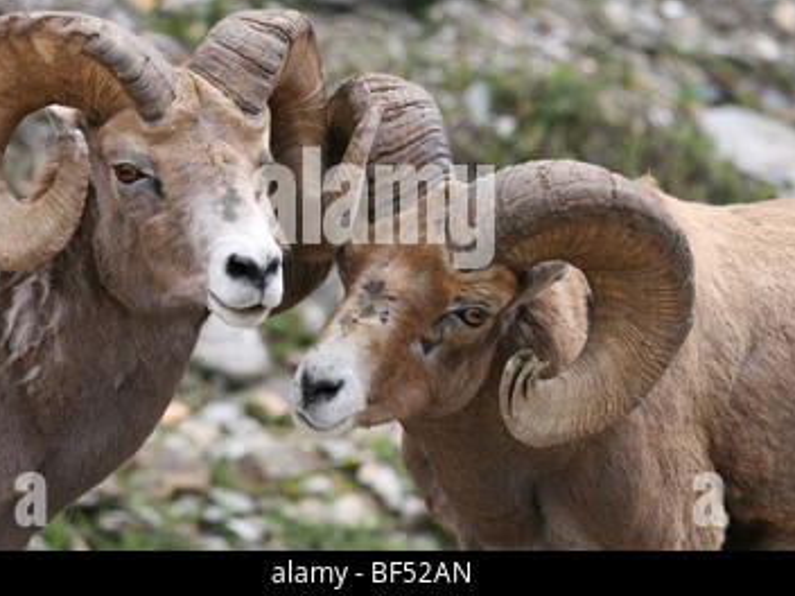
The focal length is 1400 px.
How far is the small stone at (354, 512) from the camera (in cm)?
1021.9
